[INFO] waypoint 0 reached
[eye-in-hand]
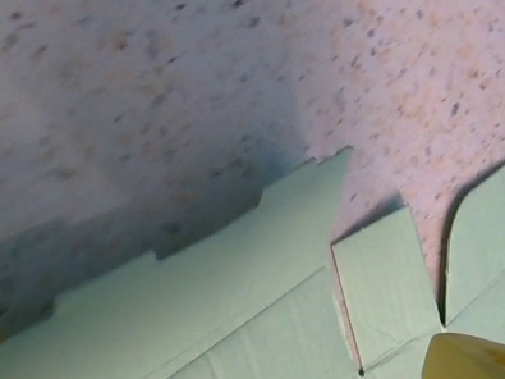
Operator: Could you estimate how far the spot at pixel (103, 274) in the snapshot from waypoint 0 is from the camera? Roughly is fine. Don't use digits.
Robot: Eleven centimetres.
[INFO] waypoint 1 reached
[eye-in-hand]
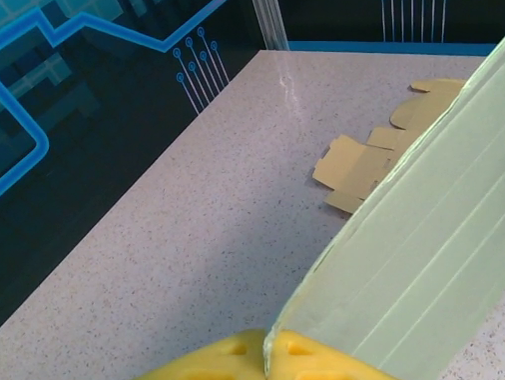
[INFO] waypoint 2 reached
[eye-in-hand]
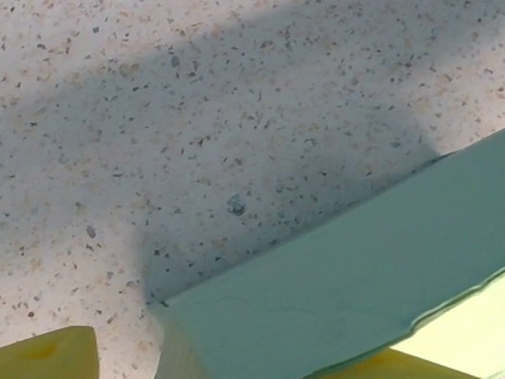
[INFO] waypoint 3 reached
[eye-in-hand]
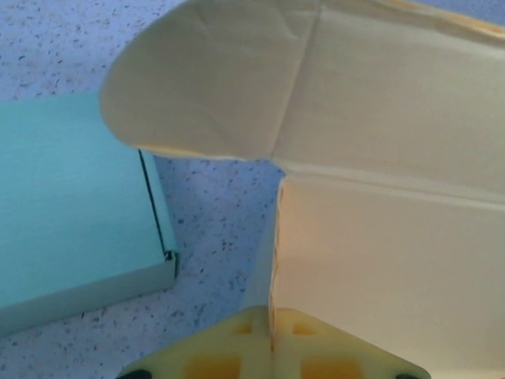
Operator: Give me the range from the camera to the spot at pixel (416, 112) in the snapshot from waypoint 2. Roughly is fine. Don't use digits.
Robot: Twenty-four centimetres.
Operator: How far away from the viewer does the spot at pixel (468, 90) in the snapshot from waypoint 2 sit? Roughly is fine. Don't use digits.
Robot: Twenty-five centimetres.
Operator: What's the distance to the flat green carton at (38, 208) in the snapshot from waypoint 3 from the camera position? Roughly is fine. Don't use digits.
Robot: Seventeen centimetres.
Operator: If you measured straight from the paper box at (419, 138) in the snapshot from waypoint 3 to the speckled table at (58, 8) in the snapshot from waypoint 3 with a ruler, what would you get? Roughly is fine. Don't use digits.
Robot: Thirty-one centimetres.
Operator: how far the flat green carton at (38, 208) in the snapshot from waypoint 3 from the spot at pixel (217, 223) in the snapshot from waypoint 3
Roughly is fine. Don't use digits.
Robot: Nine centimetres.
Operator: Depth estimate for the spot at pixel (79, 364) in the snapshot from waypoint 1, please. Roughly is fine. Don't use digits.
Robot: Forty-seven centimetres.
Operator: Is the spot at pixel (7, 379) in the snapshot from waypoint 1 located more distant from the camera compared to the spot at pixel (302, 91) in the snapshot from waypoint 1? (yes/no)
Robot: No.
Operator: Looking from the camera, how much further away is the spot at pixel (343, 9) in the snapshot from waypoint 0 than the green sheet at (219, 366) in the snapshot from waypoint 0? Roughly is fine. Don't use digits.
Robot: Three centimetres.
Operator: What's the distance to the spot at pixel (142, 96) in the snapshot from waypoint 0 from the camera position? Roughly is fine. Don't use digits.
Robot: Twelve centimetres.
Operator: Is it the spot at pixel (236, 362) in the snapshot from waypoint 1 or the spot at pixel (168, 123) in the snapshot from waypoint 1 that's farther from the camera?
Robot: The spot at pixel (168, 123) in the snapshot from waypoint 1.
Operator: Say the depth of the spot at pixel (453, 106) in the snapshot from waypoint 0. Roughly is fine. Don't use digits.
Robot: Nineteen centimetres.
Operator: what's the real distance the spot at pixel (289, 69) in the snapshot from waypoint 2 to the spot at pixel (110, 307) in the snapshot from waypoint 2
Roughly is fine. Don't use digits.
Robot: Thirteen centimetres.
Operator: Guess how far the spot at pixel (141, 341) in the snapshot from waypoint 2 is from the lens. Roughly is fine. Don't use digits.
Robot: Twenty centimetres.
